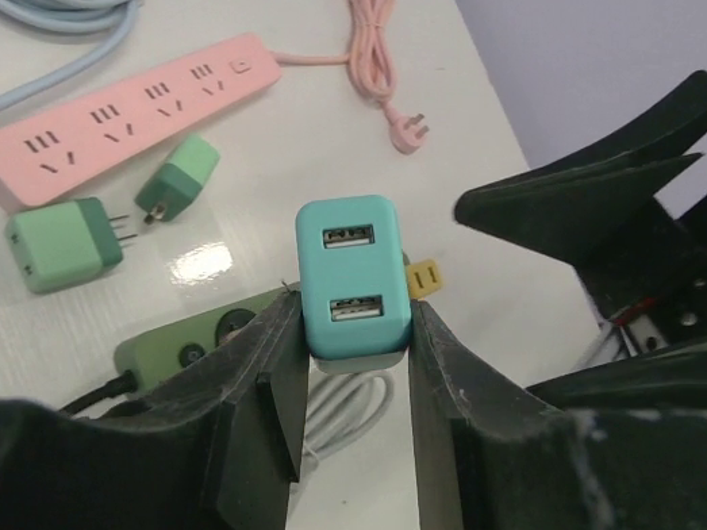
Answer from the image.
Q1. Viewed upside down, would the teal block-shaped charger plug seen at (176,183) look lower in the photo than the green power strip?
A: no
B: yes
A1. B

Q2. If paint floods the photo upward from the bottom, does the teal block-shaped charger plug stay clear of it longer than the green power strip?
A: yes
B: no
A2. A

Q3. Is the green power strip closer to the right or left edge of the photo?
A: right
B: left
A3. B

